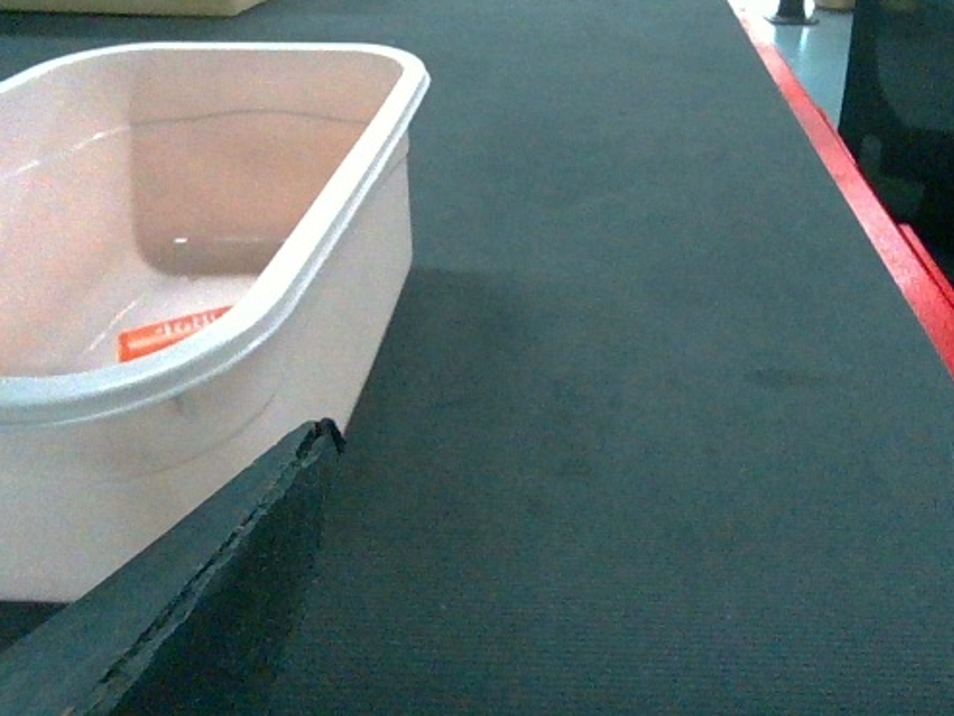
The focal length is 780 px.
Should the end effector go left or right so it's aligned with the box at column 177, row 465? left
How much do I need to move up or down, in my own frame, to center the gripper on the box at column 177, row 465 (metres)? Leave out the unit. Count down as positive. 0.11
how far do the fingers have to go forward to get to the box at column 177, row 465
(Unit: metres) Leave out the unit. 0.11
